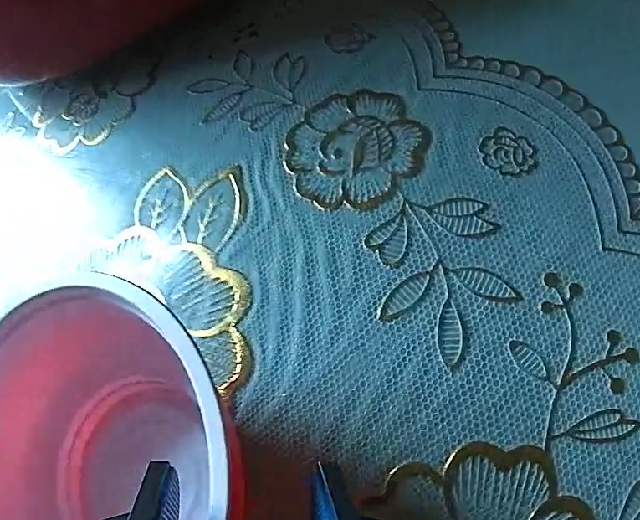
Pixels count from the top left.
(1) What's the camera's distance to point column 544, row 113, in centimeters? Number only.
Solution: 17.0
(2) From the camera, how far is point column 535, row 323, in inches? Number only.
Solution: 5.6
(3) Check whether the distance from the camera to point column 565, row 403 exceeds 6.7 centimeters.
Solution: Yes
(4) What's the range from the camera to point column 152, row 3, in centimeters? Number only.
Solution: 22.2
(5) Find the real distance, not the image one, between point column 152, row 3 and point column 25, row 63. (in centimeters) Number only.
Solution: 8.3
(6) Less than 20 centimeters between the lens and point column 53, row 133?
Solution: No
